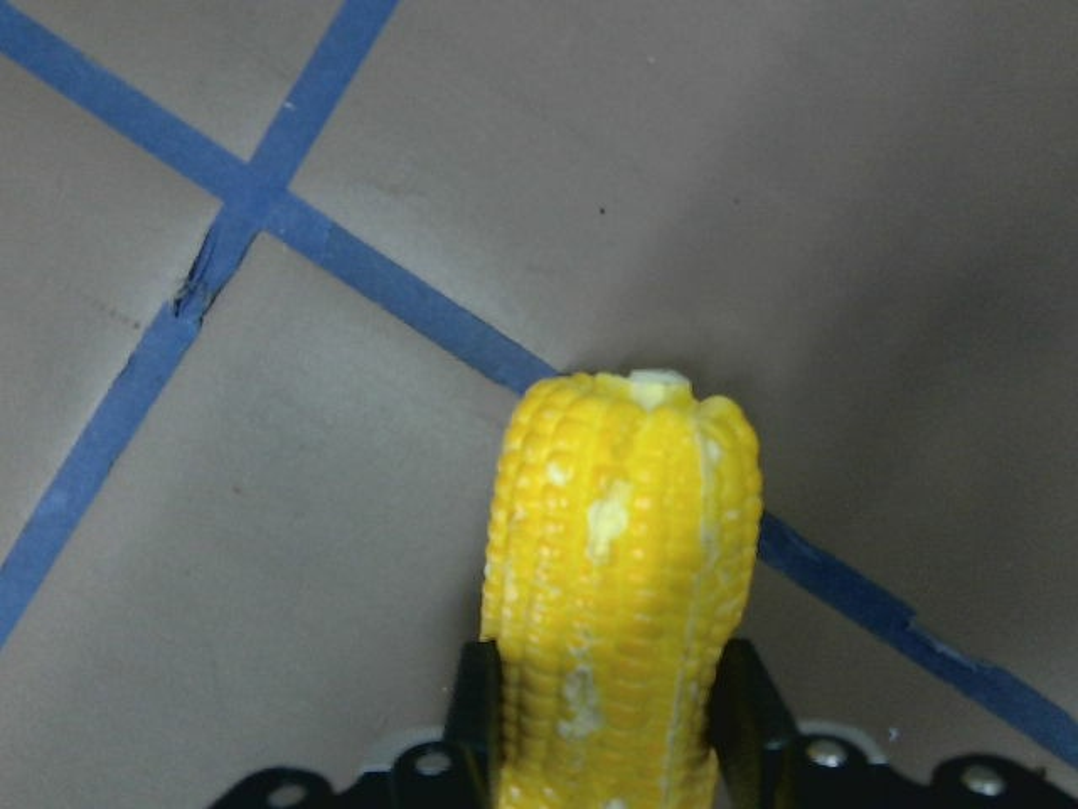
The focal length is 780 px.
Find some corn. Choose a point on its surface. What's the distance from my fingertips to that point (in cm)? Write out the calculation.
Where the fingertips would meet: at (604, 687), depth ≈ 16.0 cm
Corn: at (627, 506), depth ≈ 12.7 cm
Forward = object depth - fingertip depth = 12.7 - 16.0 = -3.3 cm
Right of the fingertips ≈ 0.1 cm
Down from the fingertips ≈ -4.1 cm
Distance = √(forward² + right² + down²) = √((-3.3)² + 0.1² + (-4.1)²) = 5.3 cm
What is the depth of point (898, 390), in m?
0.17
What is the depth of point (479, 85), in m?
0.17
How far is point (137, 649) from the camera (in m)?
0.18
